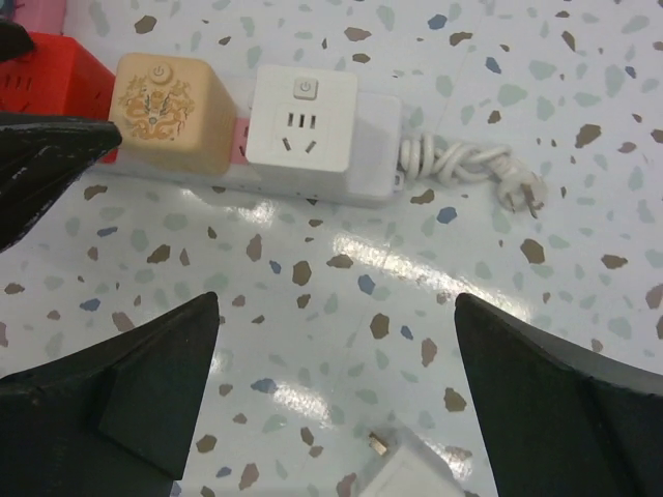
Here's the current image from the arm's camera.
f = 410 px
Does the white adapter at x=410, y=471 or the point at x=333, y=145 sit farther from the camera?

white adapter at x=410, y=471

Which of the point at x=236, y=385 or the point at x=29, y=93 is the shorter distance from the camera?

point at x=29, y=93

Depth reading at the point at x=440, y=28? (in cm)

32.5

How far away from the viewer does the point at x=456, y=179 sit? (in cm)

30.5

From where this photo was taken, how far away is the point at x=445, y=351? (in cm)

30.4

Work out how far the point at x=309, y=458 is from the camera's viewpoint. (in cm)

29.9

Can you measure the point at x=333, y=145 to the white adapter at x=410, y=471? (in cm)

21.4

